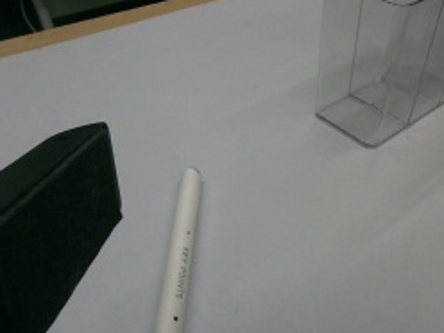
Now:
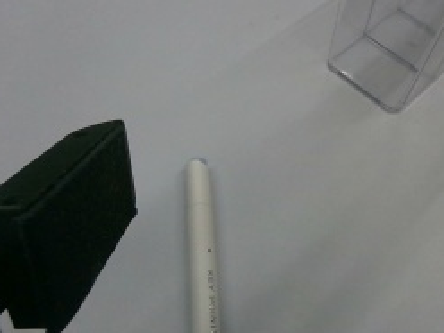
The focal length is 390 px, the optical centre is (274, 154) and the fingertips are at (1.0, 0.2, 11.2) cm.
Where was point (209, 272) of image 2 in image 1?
[184, 249]
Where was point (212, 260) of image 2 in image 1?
[189, 240]
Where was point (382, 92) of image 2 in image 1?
[362, 133]
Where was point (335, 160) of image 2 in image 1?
[315, 181]
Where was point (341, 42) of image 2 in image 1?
[327, 98]
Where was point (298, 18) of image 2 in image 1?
[296, 88]
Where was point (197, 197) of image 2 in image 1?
[186, 194]
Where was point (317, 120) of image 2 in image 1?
[302, 153]
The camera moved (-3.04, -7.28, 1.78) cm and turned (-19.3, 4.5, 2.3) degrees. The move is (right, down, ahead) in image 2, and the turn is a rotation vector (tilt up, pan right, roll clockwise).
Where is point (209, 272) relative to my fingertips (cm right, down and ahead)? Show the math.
Same point in image 1: (184, 249)
Lens distortion: small
Without the rotation = (184, 249) rotated by (19.3, -4.5, -2.3) degrees = (155, 120)
Shift in y = 120 - 272 = -152 px
Pixels from centre = 120 - 154 = -34 px
Depth = (focal length · move down - pixels from centre · move ahead) / shift = (390 · (-7.28) - (-34) · 1.78) / (-152) = (-2839.2 - (-60.52)) / (-152) = -2778.68 / (-152) = 18.3 cm
Right of the camera = (x - centre x) · depth / focal length = (209 - 274) · 18.3 / 390 = -3.0 cm
Down from the camera = (y - centre y) · depth / focal length = (272 - 154) · 18.3 / 390 = 5.5 cm
From the fingertips = (right, down, depth) - fingertips = (-3.0, 5.5, 18.3) - (1.0, 0.2, 11.2) = (-4.0, 5.3, 7.1) cm
Between the fingers? no
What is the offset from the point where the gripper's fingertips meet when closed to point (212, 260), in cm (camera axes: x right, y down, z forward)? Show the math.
Same point in image 1: (189, 240)
Lens distortion: small
Without the rotation = (189, 240) rotated by (19.3, -4.5, -2.3) degrees = (159, 111)
Shift in y = 111 - 260 = -149 px
Pixels from centre = 111 - 154 = -43 px
Depth = (focal length · move down - pixels from centre · move ahead) / shift = (390 · (-7.28) - (-43) · 1.78) / (-149) = (-2839.2 - (-76.54)) / (-149) = -2762.66 / (-149) = 18.5 cm
Right of the camera = (x - centre x) · depth / focal length = (212 - 274) · 18.5 / 390 = -2.9 cm
Down from the camera = (y - centre y) · depth / focal length = (260 - 154) · 18.5 / 390 = 5.0 cm
From the fingertips = (right, down, depth) - fingertips = (-2.9, 5.0, 18.5) - (1.0, 0.2, 11.2) = (-3.9, 4.8, 7.3) cm
Between the fingers? no
